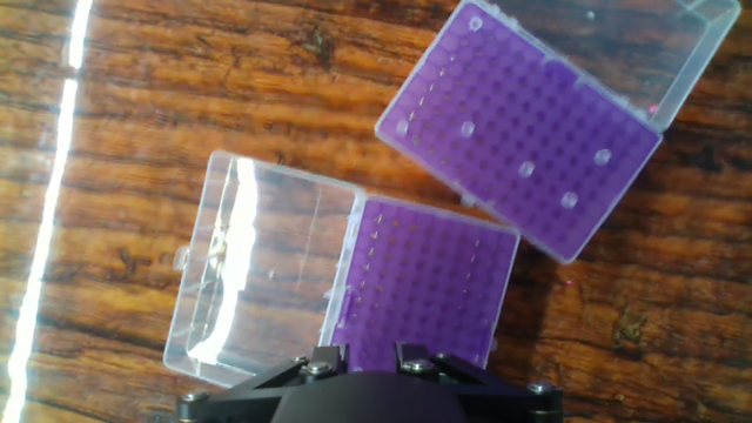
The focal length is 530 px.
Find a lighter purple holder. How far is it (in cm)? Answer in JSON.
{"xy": [499, 116], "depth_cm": 26.6}
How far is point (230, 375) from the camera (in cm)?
31.7
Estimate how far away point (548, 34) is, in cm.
30.6
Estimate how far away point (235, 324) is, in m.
0.317
